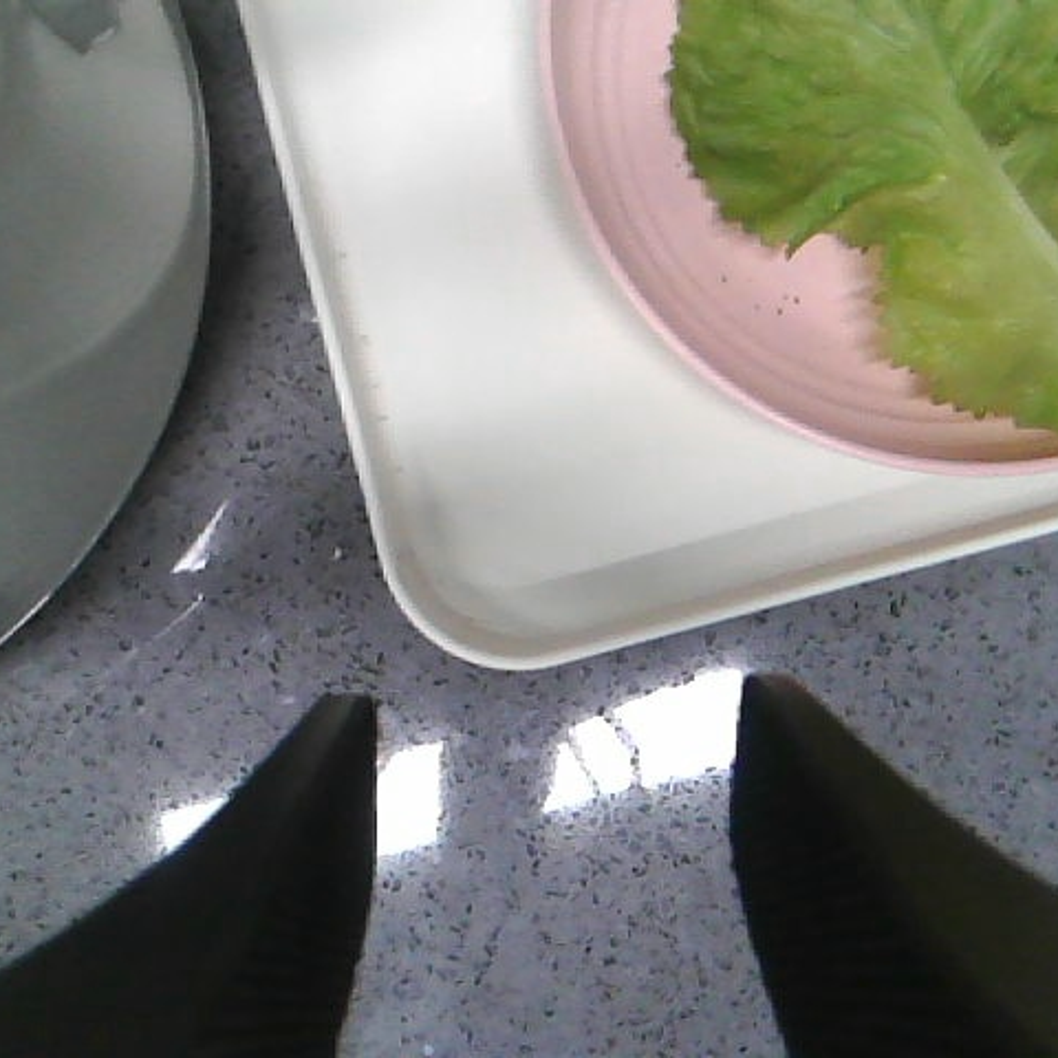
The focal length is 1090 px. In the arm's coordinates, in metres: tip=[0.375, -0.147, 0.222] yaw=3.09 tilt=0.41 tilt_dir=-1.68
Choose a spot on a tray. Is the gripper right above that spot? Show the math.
Tray: pixel (578, 501)
Going straight down, the gripper lands at: (523, 624)
Error right in the image ~ 0.013 m
Error up in the image ~ 0.030 m
Image right, in the arm's axes = (cos(yaw), sin(yaw)) = (cos(3.09), sin(3.09)) = (-0.999, 0.052)
Image up, in the arm's axes = (-sin(yaw), cos(yaw)) = (-0.052, -0.999)
Move = error right * image right + error up * image up = 0.013 * (-0.999, 0.052) + 0.030 * (-0.052, -0.999) = (-0.015, -0.029) m
New position = tip + move = (0.375, -0.147) + (-0.015, -0.029) = (0.360, -0.176) m
Distance to move = sqrt((-0.015)**2 + (-0.029)**2) = 0.033 m
Lined up (within 0.02 m)? 0.033 >= 0.02, so no
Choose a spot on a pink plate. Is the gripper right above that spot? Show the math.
Pink plate: pixel (779, 329)
Going straight down, the gripper lands at: (523, 624)
Error right in the image ~ 0.062 m
Error up in the image ~ 0.073 m
Image right, in the arm's axes = (cos(yaw), sin(yaw)) = (cos(3.09), sin(3.09)) = (-0.999, 0.052)
Image up, in the arm's axes = (-sin(yaw), cos(yaw)) = (-0.052, -0.999)
Move = error right * image right + error up * image up = 0.062 * (-0.999, 0.052) + 0.073 * (-0.052, -0.999) = (-0.066, -0.070) m
New position = tip + move = (0.375, -0.147) + (-0.066, -0.070) = (0.309, -0.217) m
Distance to move = sqrt((-0.066)**2 + (-0.070)**2) = 0.096 m
Lined up (within 0.02 m)? 0.096 >= 0.02, so no
